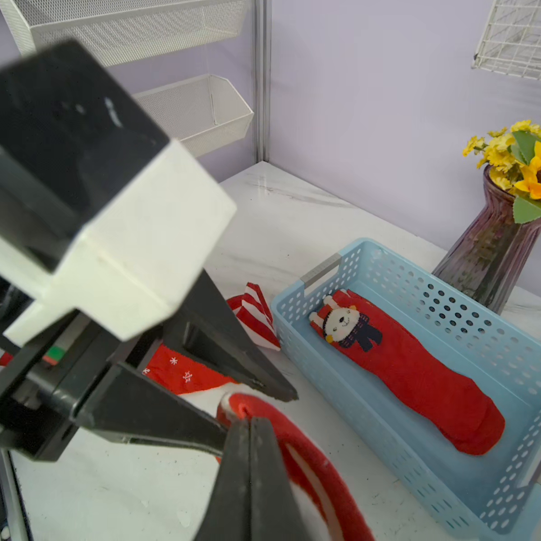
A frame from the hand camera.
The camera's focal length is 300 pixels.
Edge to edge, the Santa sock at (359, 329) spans 7.4cm.
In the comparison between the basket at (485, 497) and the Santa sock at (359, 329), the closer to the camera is the basket.
